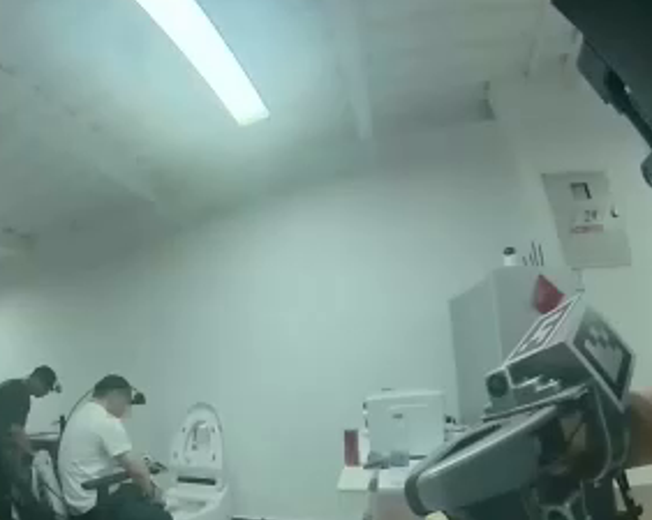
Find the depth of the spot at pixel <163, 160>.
approximately 269.7 centimeters
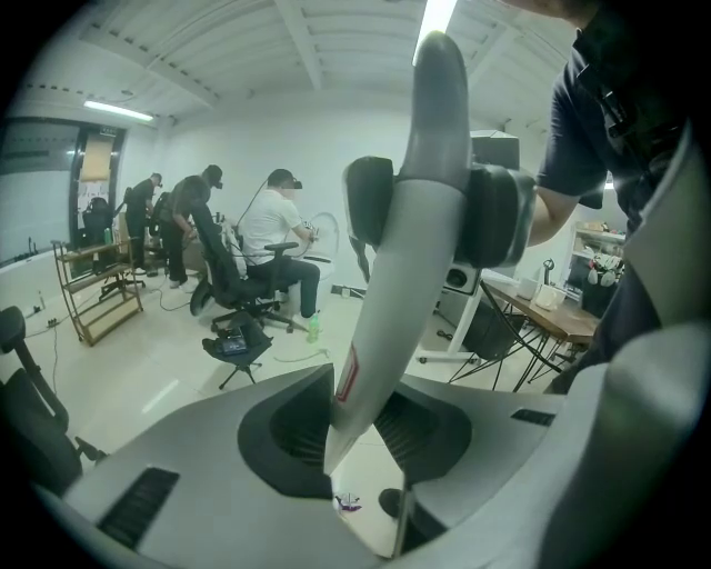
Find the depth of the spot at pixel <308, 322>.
approximately 137.0 centimeters
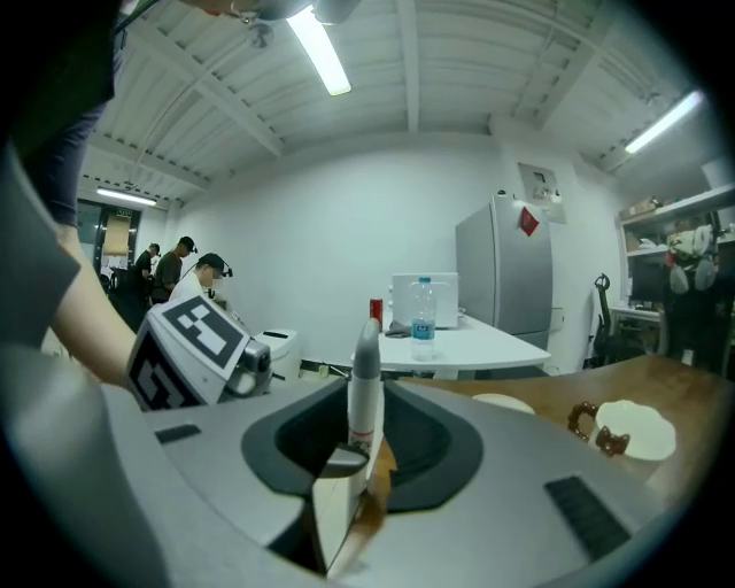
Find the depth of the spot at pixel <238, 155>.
approximately 182.6 centimeters
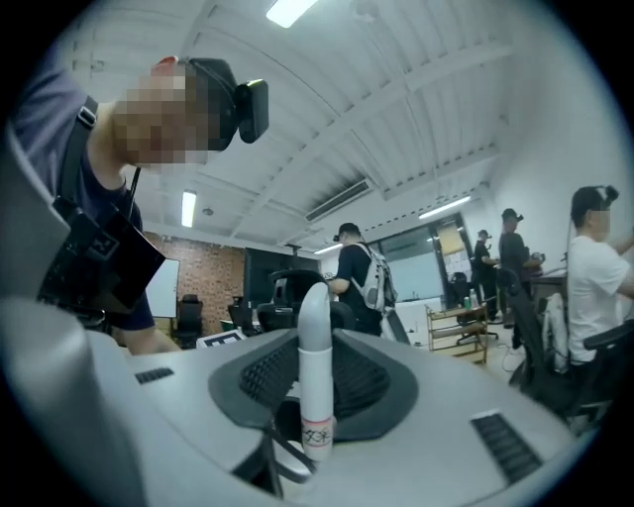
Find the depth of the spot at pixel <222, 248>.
approximately 340.8 centimeters
